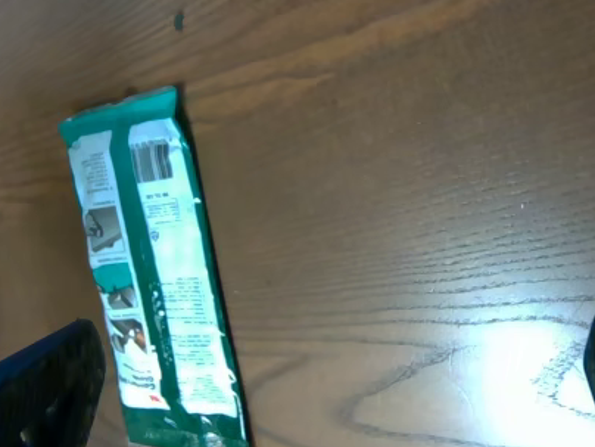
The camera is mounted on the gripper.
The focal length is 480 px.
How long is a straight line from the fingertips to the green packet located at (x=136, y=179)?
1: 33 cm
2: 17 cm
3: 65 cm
1
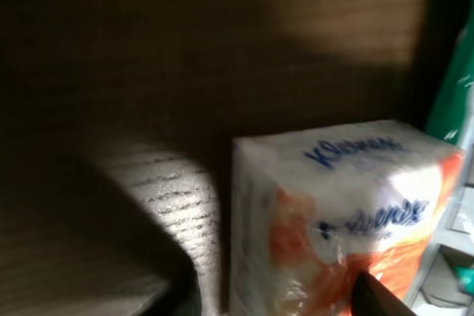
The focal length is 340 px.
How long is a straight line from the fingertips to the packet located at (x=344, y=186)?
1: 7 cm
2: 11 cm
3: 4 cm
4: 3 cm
3
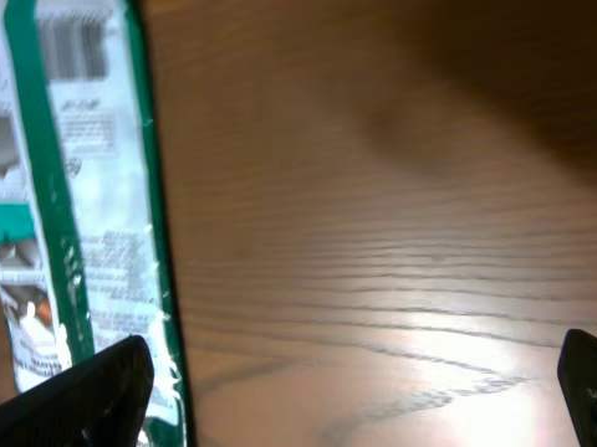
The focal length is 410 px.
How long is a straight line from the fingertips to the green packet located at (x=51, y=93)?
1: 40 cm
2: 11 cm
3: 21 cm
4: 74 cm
3
